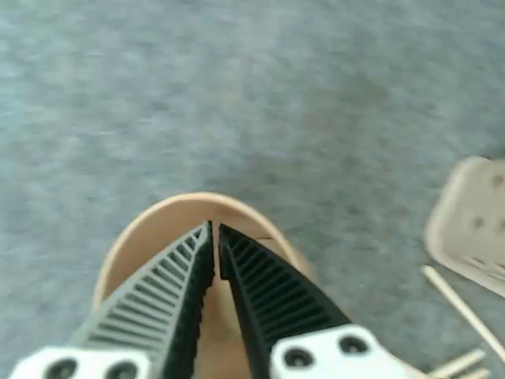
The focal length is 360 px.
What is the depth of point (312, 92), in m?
0.20
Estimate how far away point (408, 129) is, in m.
0.21
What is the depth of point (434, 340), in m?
0.21
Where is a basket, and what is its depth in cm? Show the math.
Position in the image: (469, 214)
Edge pixels: (464, 160), (464, 275)
Size in pixels = 275 - 160 = 115 px
True size: about 6.8 cm
Depth = focal length * true size / size in pixels = 360 * 6.8 / 115 = 21.3 cm
